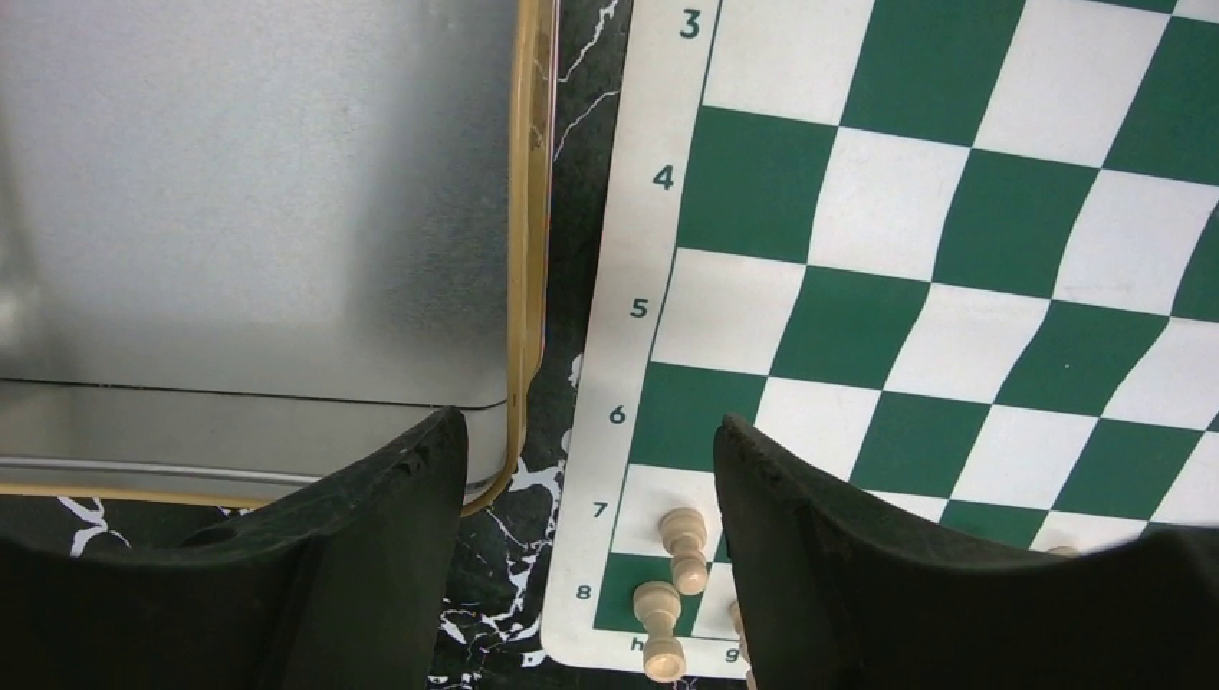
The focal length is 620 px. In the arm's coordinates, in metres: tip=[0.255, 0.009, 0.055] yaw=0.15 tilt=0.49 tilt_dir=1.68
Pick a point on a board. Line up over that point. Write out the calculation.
Board: at (907, 269)
Where the gripper would land: (587, 359)
Error right in the picture ≈ 0.091 m
Error up in the picture ≈ 0.028 m
Picture right, in the arm's axes = (cos(yaw), sin(yaw)) = (cos(0.15), sin(0.15)) = (0.989, 0.149)
Picture up, in the arm's axes = (-sin(yaw), cos(yaw)) = (-0.149, 0.989)
Move = error right × picture right + error up × picture up = 0.091 × (0.989, 0.149) + 0.028 × (-0.149, 0.989) = (0.086, 0.041) m
New position = tip + move = (0.255, 0.009) + (0.086, 0.041) = (0.341, 0.050) m
Length of the move = √(0.086² + 0.041²) = 0.095 m
Lined up before moving (within 0.02 m)? 0.095 ≥ 0.02, so no
